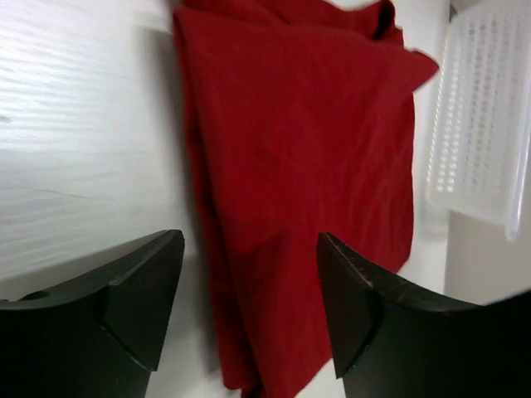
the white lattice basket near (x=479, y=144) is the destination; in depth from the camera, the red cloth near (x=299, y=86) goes farther
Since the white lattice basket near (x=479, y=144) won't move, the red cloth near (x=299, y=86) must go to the right in the image to meet it.
